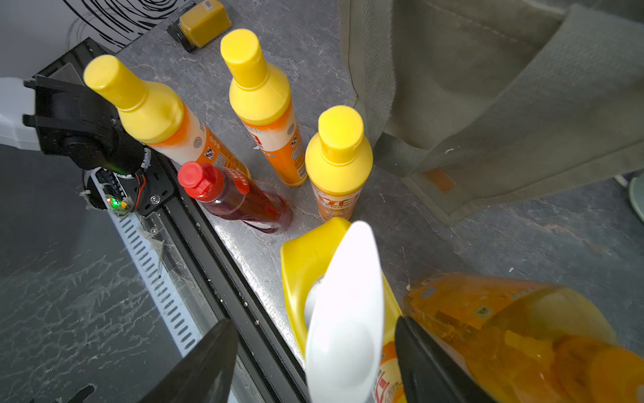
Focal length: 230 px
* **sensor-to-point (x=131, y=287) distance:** 0.36 meters
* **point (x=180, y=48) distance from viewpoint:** 0.47 meters
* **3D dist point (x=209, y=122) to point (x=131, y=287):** 0.29 meters
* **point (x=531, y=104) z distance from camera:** 0.12 meters
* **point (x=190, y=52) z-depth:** 0.46 meters
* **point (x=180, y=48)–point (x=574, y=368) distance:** 0.67 meters
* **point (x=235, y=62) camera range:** 0.16 meters
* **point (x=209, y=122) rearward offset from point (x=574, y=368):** 0.30 meters
